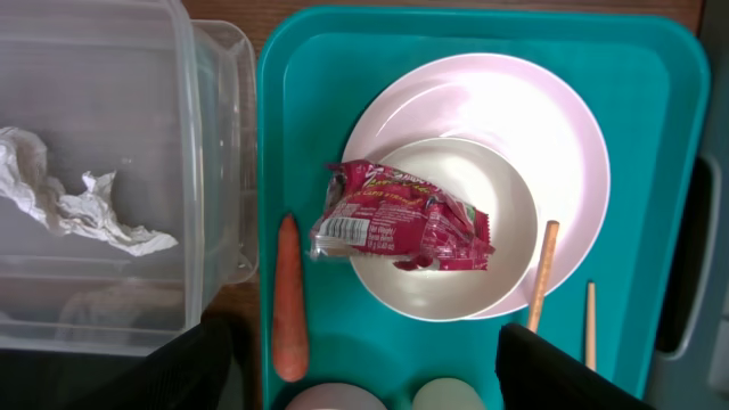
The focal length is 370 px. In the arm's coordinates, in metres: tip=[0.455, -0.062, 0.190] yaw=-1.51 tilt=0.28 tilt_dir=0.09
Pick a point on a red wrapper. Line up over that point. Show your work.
Red wrapper: at (393, 218)
Going straight down, the gripper lands at: (366, 225)
Error right in the picture ~ 0.016 m
Error up in the picture ~ 0.003 m
Picture right, in the arm's axes = (cos(yaw), sin(yaw)) = (cos(-1.51), sin(-1.51)) = (0.061, -0.998)
Picture up, in the arm's axes = (-sin(yaw), cos(yaw)) = (0.998, 0.061)
Move = error right * picture right + error up * picture up = 0.016 * (0.061, -0.998) + 0.003 * (0.998, 0.061) = (0.004, -0.016) m
Target = tip + move = (0.455, -0.062) + (0.004, -0.016) = (0.459, -0.078) m
Length of the move = sqrt(0.004**2 + (-0.016)**2) = 0.016 m
Already lined up (within 0.02 m)? 0.016 < 0.02, so yes
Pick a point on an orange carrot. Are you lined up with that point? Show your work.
Orange carrot: at (289, 339)
Going straight down, the gripper lands at: (366, 225)
Error right in the picture ~ -0.057 m
Error up in the picture ~ -0.099 m
Picture right, in the arm's axes = (cos(yaw), sin(yaw)) = (cos(-1.51), sin(-1.51)) = (0.061, -0.998)
Picture up, in the arm's axes = (-sin(yaw), cos(yaw)) = (0.998, 0.061)
Move = error right * picture right + error up * picture up = -0.057 * (0.061, -0.998) + (-0.099) * (0.998, 0.061) = (-0.102, 0.051) m
Target = tip + move = (0.455, -0.062) + (-0.102, 0.051) = (0.353, -0.011) m
Length of the move = sqrt((-0.102)**2 + 0.051**2) = 0.114 m
Lined up (within 0.02 m)? 0.114 >= 0.02, so no
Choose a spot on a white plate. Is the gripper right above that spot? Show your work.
White plate: at (486, 98)
Going straight down, the gripper lands at: (366, 225)
Error right in the picture ~ 0.083 m
Error up in the picture ~ 0.079 m
Picture right, in the arm's axes = (cos(yaw), sin(yaw)) = (cos(-1.51), sin(-1.51)) = (0.061, -0.998)
Picture up, in the arm's axes = (-sin(yaw), cos(yaw)) = (0.998, 0.061)
Move = error right * picture right + error up * picture up = 0.083 * (0.061, -0.998) + 0.079 * (0.998, 0.061) = (0.084, -0.078) m
Target = tip + move = (0.455, -0.062) + (0.084, -0.078) = (0.539, -0.140) m
Length of the move = sqrt(0.084**2 + (-0.078)**2) = 0.115 m
Lined up (within 0.02 m)? 0.115 >= 0.02, so no
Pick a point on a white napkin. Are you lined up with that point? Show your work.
White napkin: at (82, 215)
Going straight down, the gripper lands at: (366, 225)
Error right in the picture ~ -0.208 m
Error up in the picture ~ -0.006 m (measured parallel to the ground, though from here the point appears above the landing spot)
Picture right, in the arm's axes = (cos(yaw), sin(yaw)) = (cos(-1.51), sin(-1.51)) = (0.061, -0.998)
Picture up, in the arm's axes = (-sin(yaw), cos(yaw)) = (0.998, 0.061)
Move = error right * picture right + error up * picture up = -0.208 * (0.061, -0.998) + (-0.006) * (0.998, 0.061) = (-0.019, 0.207) m
Target = tip + move = (0.455, -0.062) + (-0.019, 0.207) = (0.436, 0.145) m
Length of the move = sqrt((-0.019)**2 + 0.207**2) = 0.208 m
Lined up (within 0.02 m)? 0.208 >= 0.02, so no
